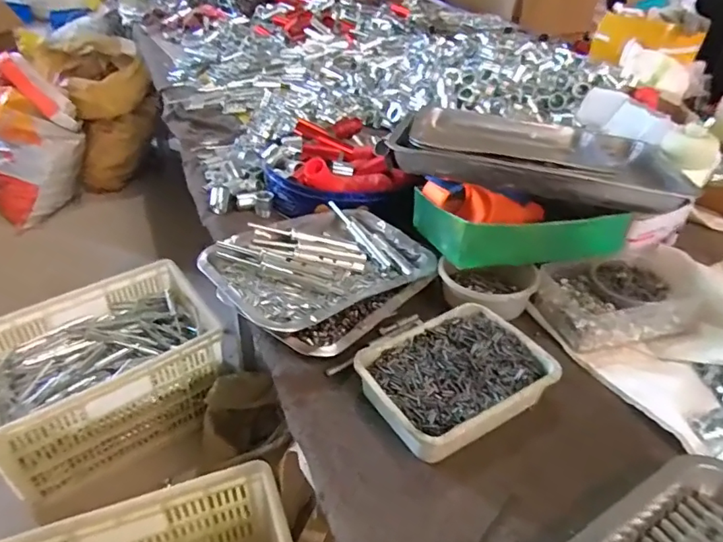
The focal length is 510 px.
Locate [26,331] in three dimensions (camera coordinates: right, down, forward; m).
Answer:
(-0.712, 0.130, 1.031)

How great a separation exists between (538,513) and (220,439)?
755 mm

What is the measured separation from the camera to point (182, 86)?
125.5 cm

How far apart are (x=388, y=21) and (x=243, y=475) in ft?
4.418

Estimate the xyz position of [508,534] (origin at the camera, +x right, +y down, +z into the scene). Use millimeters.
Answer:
(119, 215, 429)

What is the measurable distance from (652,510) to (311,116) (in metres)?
0.772

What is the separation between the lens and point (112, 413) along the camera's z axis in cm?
94.9

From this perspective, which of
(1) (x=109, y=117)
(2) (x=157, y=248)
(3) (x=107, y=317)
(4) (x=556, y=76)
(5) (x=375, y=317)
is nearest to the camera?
(5) (x=375, y=317)

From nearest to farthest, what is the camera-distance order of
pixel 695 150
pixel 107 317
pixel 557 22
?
pixel 695 150 < pixel 107 317 < pixel 557 22

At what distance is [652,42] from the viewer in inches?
40.41

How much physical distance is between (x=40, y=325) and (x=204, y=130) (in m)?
0.546

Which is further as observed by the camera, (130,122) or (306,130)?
(130,122)

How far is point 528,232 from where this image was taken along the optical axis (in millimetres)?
623

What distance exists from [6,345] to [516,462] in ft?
3.390

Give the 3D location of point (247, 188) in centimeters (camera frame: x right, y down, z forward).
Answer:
(-18.6, -13.3, 81.6)

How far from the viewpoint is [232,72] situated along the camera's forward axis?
1.316m

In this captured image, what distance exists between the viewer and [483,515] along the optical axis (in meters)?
0.439

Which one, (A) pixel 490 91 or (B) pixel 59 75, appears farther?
(B) pixel 59 75

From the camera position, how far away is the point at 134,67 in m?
1.736

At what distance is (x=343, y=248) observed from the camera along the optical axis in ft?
2.164

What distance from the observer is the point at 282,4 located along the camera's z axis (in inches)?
62.67

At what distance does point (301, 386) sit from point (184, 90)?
98.6cm

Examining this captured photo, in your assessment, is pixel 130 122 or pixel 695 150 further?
pixel 130 122
